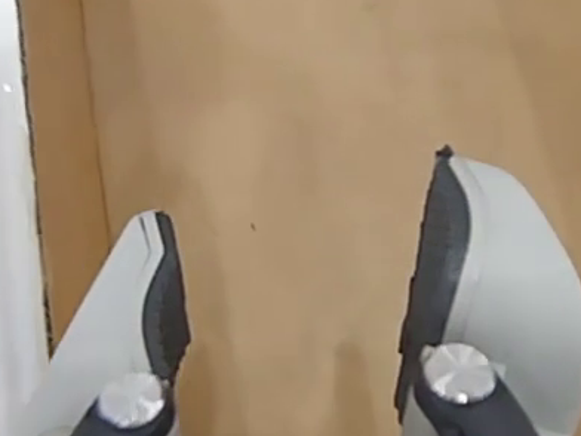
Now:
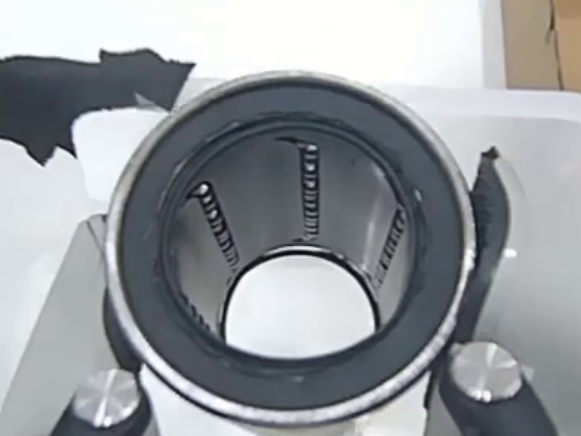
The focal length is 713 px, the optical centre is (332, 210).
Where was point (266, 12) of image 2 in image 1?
out of view
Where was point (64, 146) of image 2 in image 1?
out of view
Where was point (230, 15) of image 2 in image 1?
out of view
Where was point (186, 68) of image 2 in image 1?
out of view
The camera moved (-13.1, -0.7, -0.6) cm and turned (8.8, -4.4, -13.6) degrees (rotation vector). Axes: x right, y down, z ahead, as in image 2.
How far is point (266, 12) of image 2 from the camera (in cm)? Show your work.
Same point in image 1: out of view, so can't triangulate
Estimated depth ≈ 31.0 cm
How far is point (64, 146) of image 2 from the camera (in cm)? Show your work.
Same point in image 1: out of view, so can't triangulate
Estimated depth ≈ 19.6 cm
